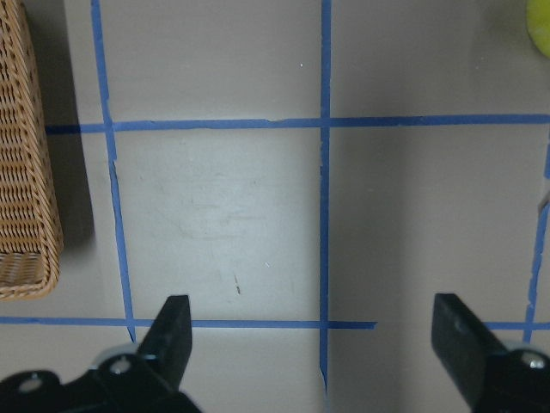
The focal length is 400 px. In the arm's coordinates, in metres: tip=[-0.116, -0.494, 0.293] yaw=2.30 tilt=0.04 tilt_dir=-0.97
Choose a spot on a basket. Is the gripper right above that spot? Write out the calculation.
Basket: pixel (31, 238)
Spot straight below the gripper: (308, 186)
Error right in the image ~ -0.319 m
Error up in the image ~ -0.057 m
Image right, in the arm's axes = (cos(yaw), sin(yaw)) = (cos(2.30), sin(2.30)) = (-0.666, 0.746)
Image up, in the arm's axes = (-sin(yaw), cos(yaw)) = (-0.746, -0.666)
Move = error right * image right + error up * image up = -0.319 * (-0.666, 0.746) + (-0.057) * (-0.746, -0.666) = (0.255, -0.200) m
Target = tip + move = (-0.116, -0.494) + (0.255, -0.200) = (0.139, -0.694) m
Distance to move = sqrt(0.255**2 + (-0.200)**2) = 0.324 m
Lined up (within 0.02 m)? 0.324 >= 0.02, so no
